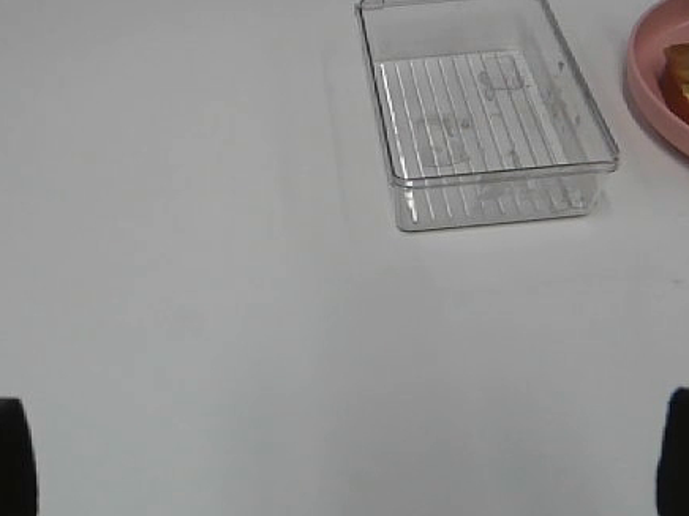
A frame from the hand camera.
The camera sees the point at x=296, y=349 at a depth of 425 millimeters.
Relative to the camera, the point at x=144, y=428 sits at a depth of 396 millimeters.
From the viewpoint of this photo, the point at x=509, y=14 is 574 millimeters away.
The point at x=509, y=177 appears at a camera distance of 445 millimeters.
The distance from the camera to the point at x=544, y=27 minus the distance to the point at x=580, y=272 comes out to 90 millimeters.
Measured from the camera, the point at x=116, y=467 is 383 millimeters away.
